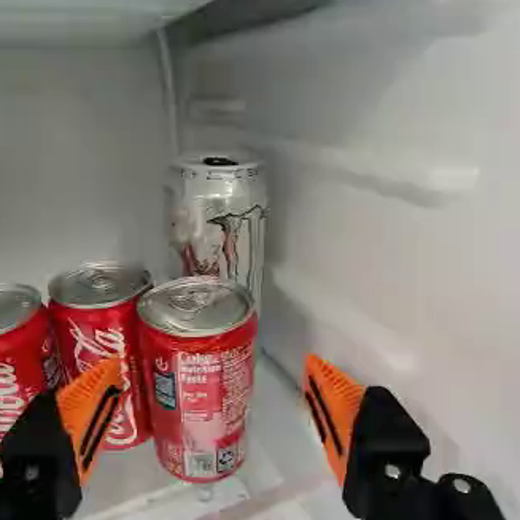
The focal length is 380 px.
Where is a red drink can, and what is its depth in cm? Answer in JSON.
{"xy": [197, 387], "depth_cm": 17.6}
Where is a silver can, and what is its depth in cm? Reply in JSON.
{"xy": [221, 228], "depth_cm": 21.7}
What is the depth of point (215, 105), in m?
0.296
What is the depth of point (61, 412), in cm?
14.1
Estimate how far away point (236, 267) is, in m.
0.228
